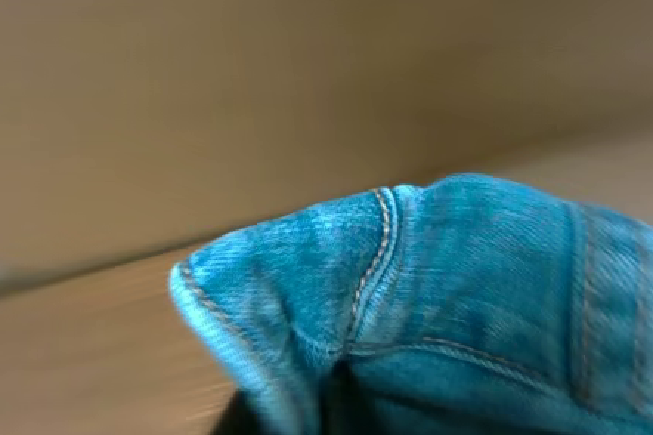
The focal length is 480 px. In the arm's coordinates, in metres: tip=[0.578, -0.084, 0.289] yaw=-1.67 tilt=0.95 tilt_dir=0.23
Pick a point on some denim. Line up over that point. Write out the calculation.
Denim: pixel (457, 326)
Where the gripper would land: (473, 412)
Gap right in the image ≈ 0.026 m (as if seen from straight overhead; perspective puts the point's pixel left of the landing spot)
Gap up in the image ≈ 0.015 m
Image right, in the arm's axes = (cos(yaw), sin(yaw)) = (cos(-1.67), sin(-1.67)) = (-0.099, -0.995)
Image up, in the arm's axes = (-sin(yaw), cos(yaw)) = (0.995, -0.099)
Move = gap right · image right + gap up · image up = 0.026 · (-0.099, -0.995) + 0.015 · (0.995, -0.099) = (0.012, -0.027) m
Goal = tip + move = (0.578, -0.084) + (0.012, -0.027) = (0.590, -0.111) m
Distance to move = √(0.012² + (-0.027)²) = 0.030 m
Lined up before the move (within 0.02 m)? 0.030 ≥ 0.02, so no
